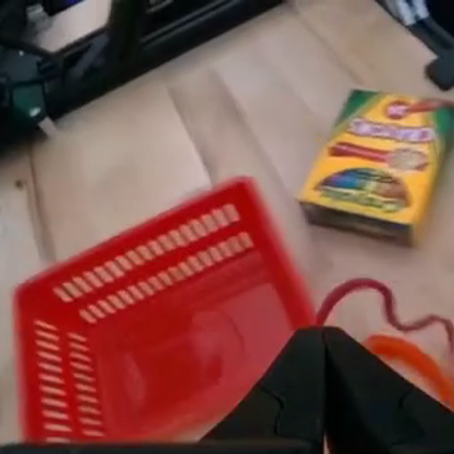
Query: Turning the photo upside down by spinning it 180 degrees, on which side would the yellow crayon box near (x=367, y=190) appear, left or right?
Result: left
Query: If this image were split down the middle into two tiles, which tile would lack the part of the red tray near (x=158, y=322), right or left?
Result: right
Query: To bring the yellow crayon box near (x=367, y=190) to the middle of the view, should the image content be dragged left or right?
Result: left
